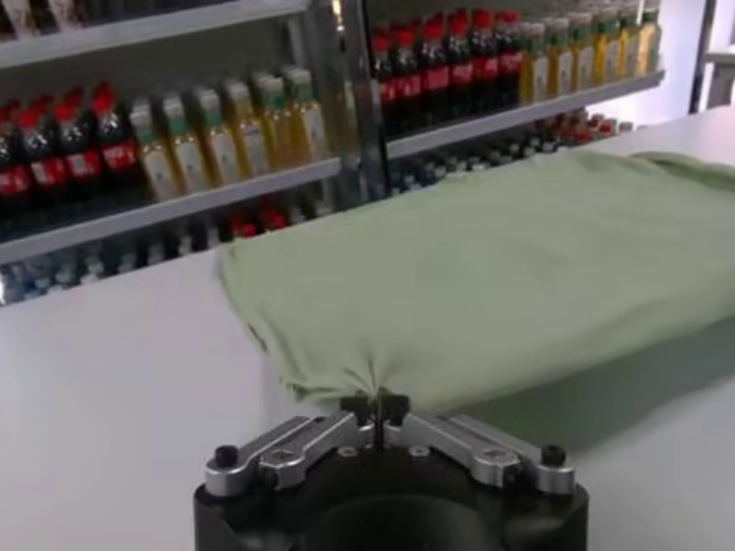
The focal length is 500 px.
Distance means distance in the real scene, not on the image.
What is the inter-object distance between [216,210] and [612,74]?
1.138 meters

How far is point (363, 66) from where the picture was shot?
1014mm

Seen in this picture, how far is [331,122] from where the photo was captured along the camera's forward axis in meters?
1.141

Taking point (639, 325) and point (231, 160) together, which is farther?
point (231, 160)

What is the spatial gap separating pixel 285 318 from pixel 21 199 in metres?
0.863

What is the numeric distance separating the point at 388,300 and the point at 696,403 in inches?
9.16

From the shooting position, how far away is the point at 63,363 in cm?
45.1

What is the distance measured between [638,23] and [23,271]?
1749 mm

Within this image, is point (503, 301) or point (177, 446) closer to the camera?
point (177, 446)

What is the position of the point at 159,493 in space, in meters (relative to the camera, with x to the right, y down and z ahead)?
(-0.135, 0.141, 0.310)

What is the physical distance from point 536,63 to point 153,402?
126.0cm

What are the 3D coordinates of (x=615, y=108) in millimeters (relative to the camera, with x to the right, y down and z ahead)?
(999, -672, 2042)

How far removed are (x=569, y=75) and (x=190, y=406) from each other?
1.331 m

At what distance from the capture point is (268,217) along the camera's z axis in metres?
1.215

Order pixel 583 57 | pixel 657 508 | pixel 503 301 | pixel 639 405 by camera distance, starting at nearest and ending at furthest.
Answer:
pixel 657 508 < pixel 639 405 < pixel 503 301 < pixel 583 57

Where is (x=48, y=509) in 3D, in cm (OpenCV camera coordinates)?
(-20.9, 15.3, 30.8)

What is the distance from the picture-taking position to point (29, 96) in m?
1.165

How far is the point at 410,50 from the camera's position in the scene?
1.177 meters

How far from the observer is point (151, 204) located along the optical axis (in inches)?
42.02

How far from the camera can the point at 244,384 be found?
0.393 m

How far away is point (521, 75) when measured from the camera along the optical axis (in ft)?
4.289

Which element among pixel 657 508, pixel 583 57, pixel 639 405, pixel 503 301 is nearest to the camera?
pixel 657 508
